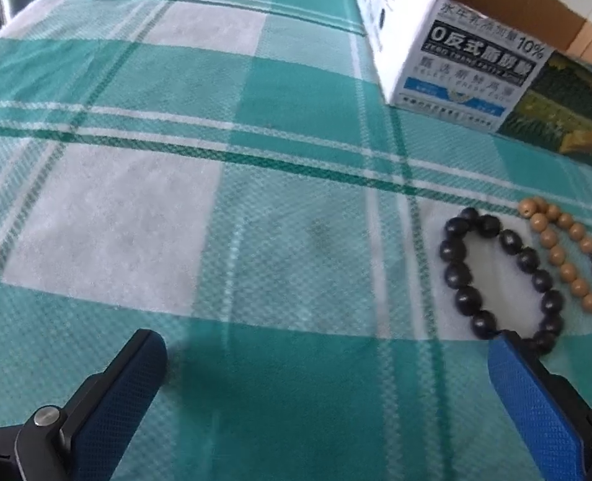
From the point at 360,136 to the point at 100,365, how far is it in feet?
0.546

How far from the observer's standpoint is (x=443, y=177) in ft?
0.650

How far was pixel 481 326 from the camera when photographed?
0.139m

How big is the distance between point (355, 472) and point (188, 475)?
0.172 ft

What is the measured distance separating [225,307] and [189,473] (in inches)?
2.30

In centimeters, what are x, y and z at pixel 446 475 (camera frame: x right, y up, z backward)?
(5.1, -8.4, -11.0)

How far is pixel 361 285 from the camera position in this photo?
148 millimetres

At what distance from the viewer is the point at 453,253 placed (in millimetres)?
157

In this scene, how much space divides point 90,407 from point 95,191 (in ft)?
0.329

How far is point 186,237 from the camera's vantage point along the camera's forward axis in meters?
0.143

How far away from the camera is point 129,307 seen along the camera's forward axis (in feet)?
0.401

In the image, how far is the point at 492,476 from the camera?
11.0 cm

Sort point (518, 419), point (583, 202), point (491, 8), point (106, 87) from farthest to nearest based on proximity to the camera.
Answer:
point (491, 8), point (583, 202), point (106, 87), point (518, 419)

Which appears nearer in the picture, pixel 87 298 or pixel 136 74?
pixel 87 298

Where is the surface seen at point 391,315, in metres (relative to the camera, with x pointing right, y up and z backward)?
(0.037, -0.029, -0.143)

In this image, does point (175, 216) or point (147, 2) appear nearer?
point (175, 216)

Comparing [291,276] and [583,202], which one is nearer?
[291,276]

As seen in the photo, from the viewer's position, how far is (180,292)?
0.427 ft

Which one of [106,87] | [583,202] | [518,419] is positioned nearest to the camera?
[518,419]

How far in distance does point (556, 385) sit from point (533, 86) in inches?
8.23

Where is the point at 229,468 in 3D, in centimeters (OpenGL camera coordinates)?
(-2.1, -6.9, -10.0)

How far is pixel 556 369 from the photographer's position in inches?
5.58

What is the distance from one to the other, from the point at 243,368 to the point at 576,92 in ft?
0.871
